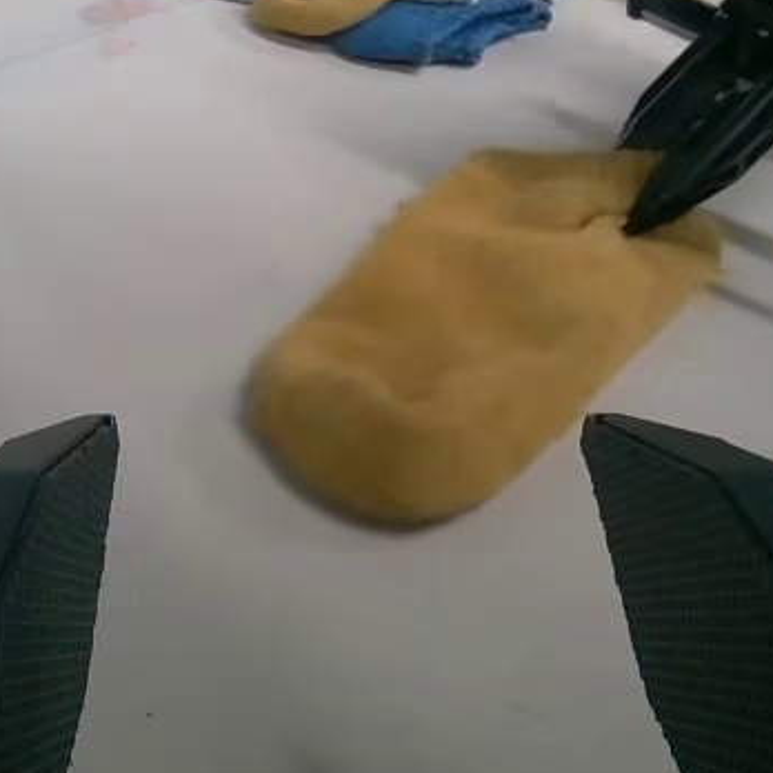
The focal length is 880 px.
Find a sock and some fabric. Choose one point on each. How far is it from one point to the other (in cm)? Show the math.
Sock: at (412, 32), depth ≈ 36.0 cm
Fabric: at (496, 307), depth ≈ 22.3 cm
Difference in the image plane ≈ 12.5 cm
Depth difference = 36.0 - 22.3 = 13.7 cm
Distance = √(difference in the image plane² + depth difference²) = √(12.5² + 13.7²) = 18.5 cm
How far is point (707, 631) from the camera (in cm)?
7.6
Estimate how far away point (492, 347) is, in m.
0.211
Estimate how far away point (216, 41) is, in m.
0.386
